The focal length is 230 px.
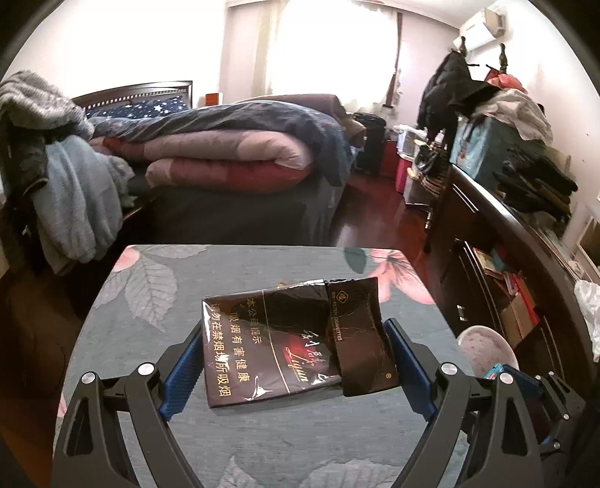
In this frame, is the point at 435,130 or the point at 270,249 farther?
the point at 435,130

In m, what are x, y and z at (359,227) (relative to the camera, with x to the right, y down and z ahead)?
(0.455, -0.216, 1.598)

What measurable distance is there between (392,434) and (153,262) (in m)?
0.441

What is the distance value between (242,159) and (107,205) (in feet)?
1.379

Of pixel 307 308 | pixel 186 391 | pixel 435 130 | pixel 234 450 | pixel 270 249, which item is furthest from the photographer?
pixel 435 130

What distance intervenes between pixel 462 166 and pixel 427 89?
0.734 metres

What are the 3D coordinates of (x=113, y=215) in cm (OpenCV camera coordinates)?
(-53.4, -12.4, 50.4)

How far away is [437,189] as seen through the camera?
4.977 ft

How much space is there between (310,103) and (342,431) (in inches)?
30.09

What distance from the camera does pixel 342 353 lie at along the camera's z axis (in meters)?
0.089

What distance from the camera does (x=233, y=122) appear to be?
52.2cm

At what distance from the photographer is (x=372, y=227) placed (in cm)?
162.9

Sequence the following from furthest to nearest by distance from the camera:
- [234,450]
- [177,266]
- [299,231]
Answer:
[299,231]
[177,266]
[234,450]

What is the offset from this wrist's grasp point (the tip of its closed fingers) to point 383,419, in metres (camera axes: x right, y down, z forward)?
(0.098, 0.146, 0.065)

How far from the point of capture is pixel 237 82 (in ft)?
8.227

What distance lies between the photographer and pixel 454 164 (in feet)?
3.482

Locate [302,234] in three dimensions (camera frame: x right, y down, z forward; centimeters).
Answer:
(1.8, -6.2, 62.4)

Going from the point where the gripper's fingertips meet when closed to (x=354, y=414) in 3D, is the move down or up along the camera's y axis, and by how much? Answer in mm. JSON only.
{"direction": "down", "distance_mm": 136}

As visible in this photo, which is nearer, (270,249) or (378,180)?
(270,249)

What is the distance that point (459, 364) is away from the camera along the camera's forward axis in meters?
0.247

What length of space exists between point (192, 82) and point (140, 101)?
2.869 feet

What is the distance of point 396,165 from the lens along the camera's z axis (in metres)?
2.441

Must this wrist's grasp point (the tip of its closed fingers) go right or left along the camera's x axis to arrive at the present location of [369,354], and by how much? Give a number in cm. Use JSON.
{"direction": "right", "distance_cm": 3.2}

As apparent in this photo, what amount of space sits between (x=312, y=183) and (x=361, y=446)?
602 millimetres

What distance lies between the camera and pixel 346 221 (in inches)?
64.63

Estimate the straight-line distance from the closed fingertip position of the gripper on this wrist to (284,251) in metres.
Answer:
0.291

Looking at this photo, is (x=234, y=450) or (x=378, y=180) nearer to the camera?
(x=234, y=450)
